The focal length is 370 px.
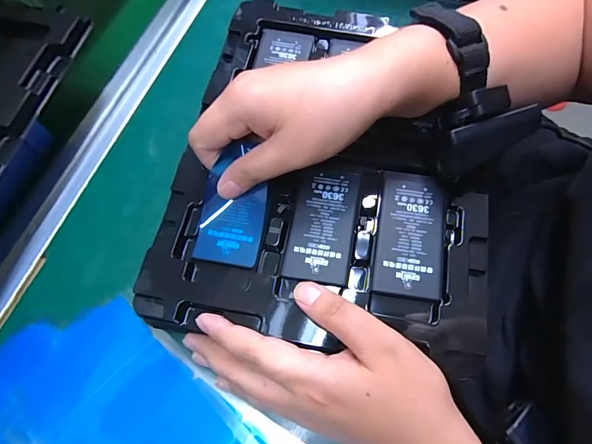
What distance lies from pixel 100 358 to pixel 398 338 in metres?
0.207

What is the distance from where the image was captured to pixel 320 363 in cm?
19.3

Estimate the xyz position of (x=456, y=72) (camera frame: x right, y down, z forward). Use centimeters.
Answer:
(9.8, -9.1, 21.9)

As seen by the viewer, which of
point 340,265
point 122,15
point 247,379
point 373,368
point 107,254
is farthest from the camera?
point 122,15

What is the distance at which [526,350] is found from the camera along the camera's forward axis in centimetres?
25.3

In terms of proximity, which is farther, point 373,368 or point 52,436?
point 52,436

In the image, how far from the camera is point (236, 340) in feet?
0.687

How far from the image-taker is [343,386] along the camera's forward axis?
186 millimetres

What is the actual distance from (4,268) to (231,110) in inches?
9.42

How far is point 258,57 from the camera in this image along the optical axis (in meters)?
0.317

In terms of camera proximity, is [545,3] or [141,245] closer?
[545,3]

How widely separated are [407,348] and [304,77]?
0.159m

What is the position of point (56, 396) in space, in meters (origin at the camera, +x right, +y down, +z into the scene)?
(-0.159, 0.117, 0.260)

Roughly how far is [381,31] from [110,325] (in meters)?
0.315

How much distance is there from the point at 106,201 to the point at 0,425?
0.166 m

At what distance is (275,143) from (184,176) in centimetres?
8.7

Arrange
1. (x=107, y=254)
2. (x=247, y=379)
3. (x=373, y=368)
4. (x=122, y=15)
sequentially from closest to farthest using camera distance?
1. (x=373, y=368)
2. (x=247, y=379)
3. (x=107, y=254)
4. (x=122, y=15)

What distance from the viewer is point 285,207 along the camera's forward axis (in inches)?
10.25

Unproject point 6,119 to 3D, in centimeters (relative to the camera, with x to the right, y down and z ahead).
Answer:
(-19.4, -6.9, 26.6)

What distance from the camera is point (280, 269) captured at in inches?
9.56

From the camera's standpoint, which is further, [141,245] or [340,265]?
[141,245]

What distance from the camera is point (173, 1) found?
417 millimetres

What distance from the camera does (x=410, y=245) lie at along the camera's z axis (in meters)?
0.238
